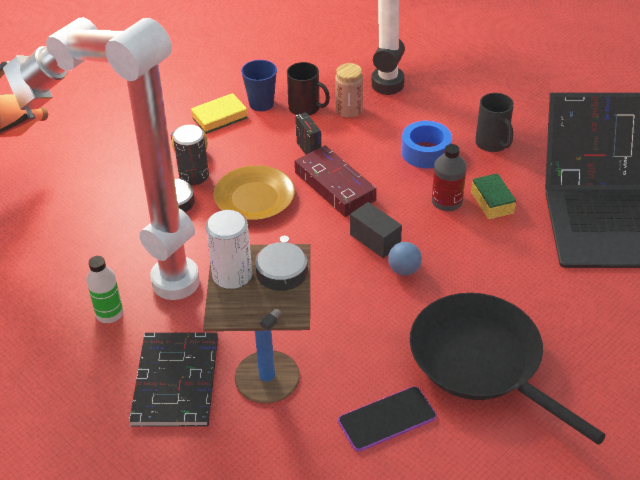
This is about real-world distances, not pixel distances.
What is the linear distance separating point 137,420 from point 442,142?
0.92 meters

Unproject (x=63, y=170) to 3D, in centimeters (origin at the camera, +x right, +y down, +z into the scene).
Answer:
(-57.3, -15.5, 222.6)

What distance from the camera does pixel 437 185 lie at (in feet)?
6.81

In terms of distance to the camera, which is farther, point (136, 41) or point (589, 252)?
point (589, 252)

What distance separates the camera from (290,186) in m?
2.15

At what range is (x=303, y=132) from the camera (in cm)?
221.0

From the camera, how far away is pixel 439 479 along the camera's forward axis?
1.65 m

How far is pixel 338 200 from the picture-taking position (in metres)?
2.09

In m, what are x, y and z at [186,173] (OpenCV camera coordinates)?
(-0.289, -0.144, 2.154)

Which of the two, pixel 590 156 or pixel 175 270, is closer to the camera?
pixel 175 270

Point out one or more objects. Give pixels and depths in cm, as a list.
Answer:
- box (335, 180): 212.9 cm
- sponge (219, 113): 231.5 cm

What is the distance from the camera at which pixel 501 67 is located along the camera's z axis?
2474 mm

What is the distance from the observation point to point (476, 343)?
72.84 inches

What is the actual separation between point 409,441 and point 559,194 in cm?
70.5

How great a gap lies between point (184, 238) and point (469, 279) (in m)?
0.56

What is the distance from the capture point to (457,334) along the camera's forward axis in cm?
186.6

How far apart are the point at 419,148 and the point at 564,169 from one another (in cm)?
31.3

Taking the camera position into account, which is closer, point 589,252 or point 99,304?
point 99,304
